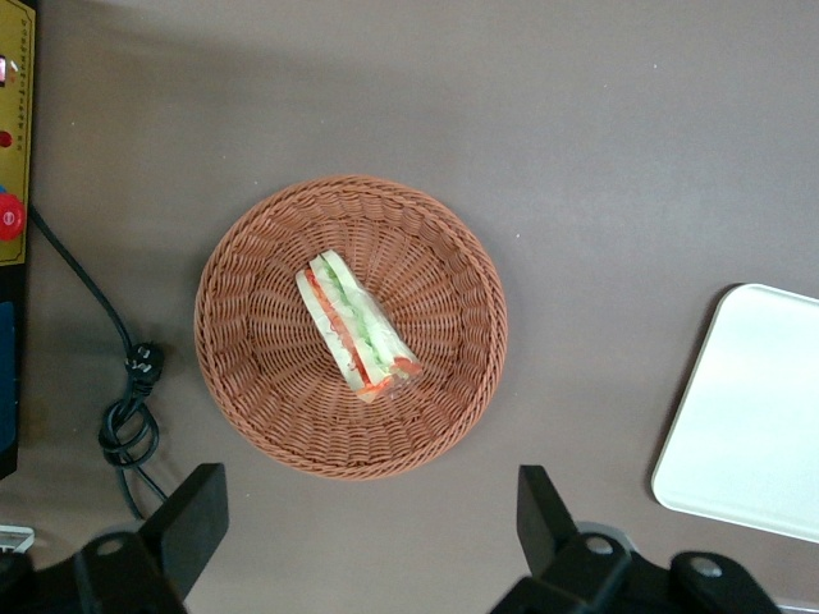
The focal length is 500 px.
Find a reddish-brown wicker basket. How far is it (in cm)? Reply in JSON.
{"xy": [274, 380], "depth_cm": 51.7}
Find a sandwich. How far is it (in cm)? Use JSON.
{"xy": [376, 363], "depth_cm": 40.5}
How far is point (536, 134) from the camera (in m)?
0.487
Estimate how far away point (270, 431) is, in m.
0.494
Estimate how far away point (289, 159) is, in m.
0.487
